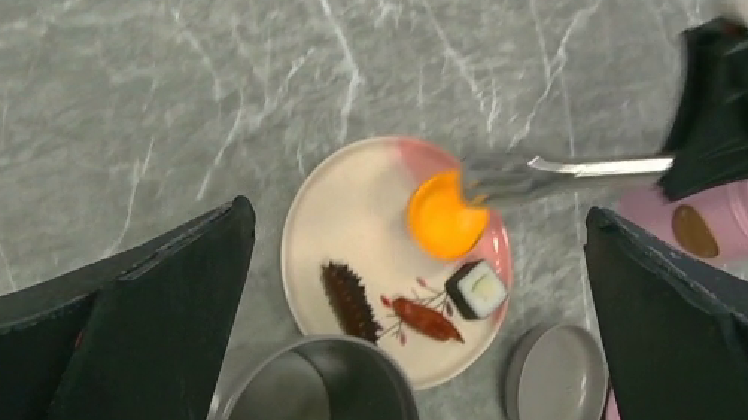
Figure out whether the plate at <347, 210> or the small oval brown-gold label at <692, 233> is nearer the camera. plate
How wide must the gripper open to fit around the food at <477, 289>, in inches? 1.7
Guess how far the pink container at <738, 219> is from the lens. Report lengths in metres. 0.517
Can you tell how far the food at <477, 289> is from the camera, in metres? 0.489
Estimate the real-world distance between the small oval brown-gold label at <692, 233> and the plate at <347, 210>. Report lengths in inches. 13.0
